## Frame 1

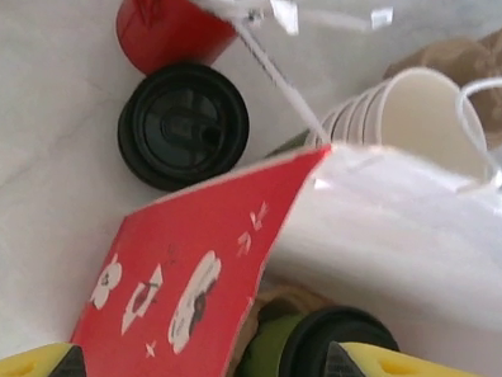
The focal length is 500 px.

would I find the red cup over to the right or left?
left

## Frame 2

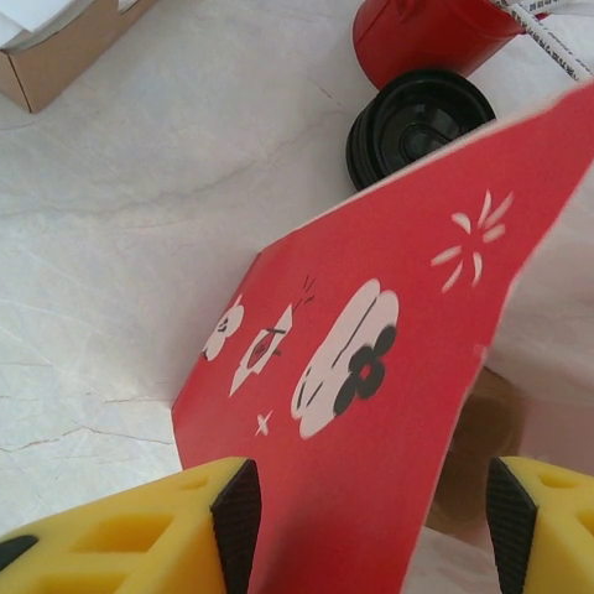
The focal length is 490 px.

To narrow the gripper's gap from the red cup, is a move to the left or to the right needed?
right

